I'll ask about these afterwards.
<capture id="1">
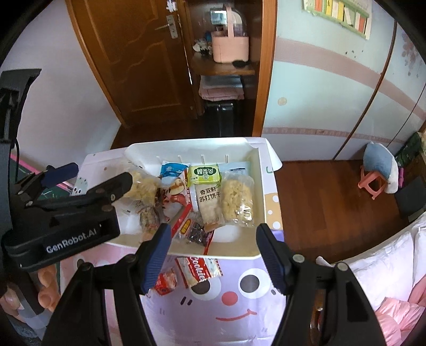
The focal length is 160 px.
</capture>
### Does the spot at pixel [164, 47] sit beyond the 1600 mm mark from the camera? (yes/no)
no

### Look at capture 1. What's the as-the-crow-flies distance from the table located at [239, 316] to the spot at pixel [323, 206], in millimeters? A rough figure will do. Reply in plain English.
The table located at [239, 316] and the spot at pixel [323, 206] sit about 1069 mm from each other.

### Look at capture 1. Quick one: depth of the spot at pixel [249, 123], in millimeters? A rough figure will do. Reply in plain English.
The spot at pixel [249, 123] sits 905 mm from the camera.

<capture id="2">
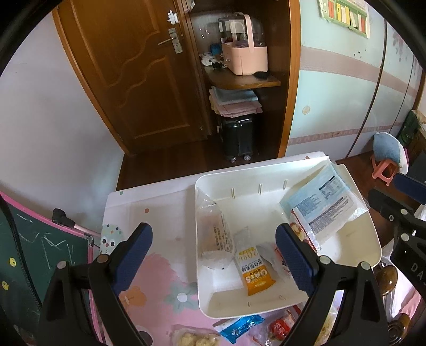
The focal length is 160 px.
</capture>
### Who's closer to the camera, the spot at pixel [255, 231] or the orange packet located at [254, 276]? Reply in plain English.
Of the spot at pixel [255, 231] and the orange packet located at [254, 276], the one in front from the camera's view is the orange packet located at [254, 276].

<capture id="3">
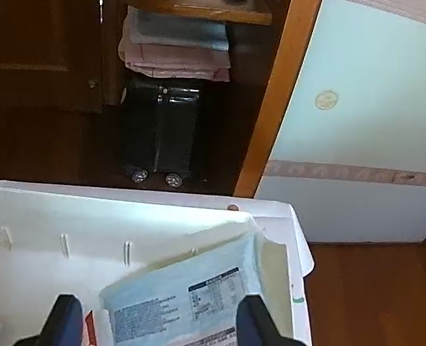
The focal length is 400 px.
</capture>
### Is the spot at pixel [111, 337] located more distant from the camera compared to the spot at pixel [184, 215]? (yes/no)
no

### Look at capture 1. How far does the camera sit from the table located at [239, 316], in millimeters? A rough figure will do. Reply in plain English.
Measured from the camera, the table located at [239, 316] is 246 mm away.

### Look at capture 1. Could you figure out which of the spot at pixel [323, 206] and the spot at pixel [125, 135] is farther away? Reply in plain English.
Given the spot at pixel [323, 206] and the spot at pixel [125, 135], the farther one from the lens is the spot at pixel [125, 135].

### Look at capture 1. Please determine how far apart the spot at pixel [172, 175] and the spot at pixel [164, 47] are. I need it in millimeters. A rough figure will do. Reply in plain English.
The real-world distance between the spot at pixel [172, 175] and the spot at pixel [164, 47] is approximately 1083 mm.

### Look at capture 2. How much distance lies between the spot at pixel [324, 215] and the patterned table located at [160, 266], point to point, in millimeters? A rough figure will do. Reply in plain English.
The vector from the spot at pixel [324, 215] to the patterned table located at [160, 266] has a length of 346 mm.

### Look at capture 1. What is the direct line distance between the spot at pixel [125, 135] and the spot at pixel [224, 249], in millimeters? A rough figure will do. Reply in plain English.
The direct distance between the spot at pixel [125, 135] and the spot at pixel [224, 249] works out to 1624 mm.

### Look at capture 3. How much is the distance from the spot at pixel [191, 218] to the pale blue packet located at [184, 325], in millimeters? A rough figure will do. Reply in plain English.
As the crow flies, the spot at pixel [191, 218] to the pale blue packet located at [184, 325] is 87 mm.

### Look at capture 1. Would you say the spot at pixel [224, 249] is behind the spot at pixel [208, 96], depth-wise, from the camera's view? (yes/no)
no

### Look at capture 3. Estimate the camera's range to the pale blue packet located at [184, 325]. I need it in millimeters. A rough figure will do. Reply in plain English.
The depth at the pale blue packet located at [184, 325] is 280 mm.

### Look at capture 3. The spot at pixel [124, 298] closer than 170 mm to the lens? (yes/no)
no

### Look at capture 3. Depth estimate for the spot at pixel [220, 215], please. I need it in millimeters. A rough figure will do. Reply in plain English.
The spot at pixel [220, 215] sits 321 mm from the camera.

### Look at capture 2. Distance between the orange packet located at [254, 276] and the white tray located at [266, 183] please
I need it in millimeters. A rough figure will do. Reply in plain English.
The segment joining the orange packet located at [254, 276] and the white tray located at [266, 183] has a length of 190 mm.

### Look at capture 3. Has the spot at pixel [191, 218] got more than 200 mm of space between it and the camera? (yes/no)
yes

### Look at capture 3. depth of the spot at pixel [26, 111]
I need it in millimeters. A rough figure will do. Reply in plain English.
The spot at pixel [26, 111] lies at roughly 1412 mm from the camera.

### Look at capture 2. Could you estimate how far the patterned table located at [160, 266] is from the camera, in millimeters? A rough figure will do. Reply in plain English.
From where the picture was taken, the patterned table located at [160, 266] is about 301 mm away.

